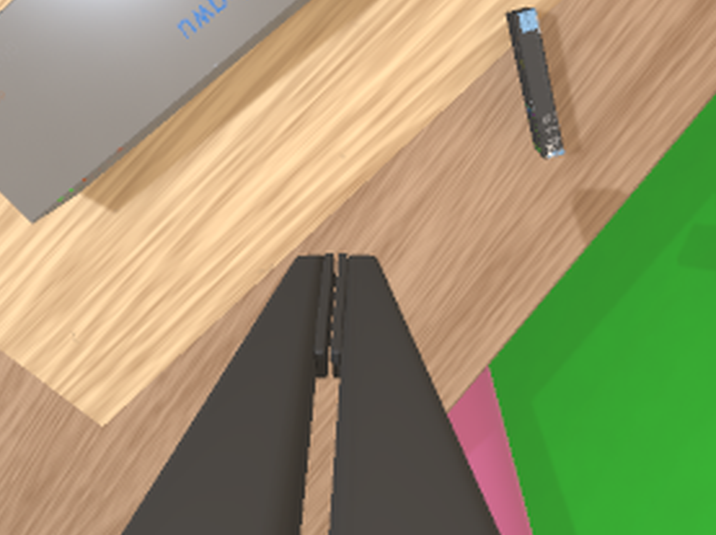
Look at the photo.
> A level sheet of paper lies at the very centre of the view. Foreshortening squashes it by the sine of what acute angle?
66°
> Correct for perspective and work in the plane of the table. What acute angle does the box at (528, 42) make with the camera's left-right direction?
73°
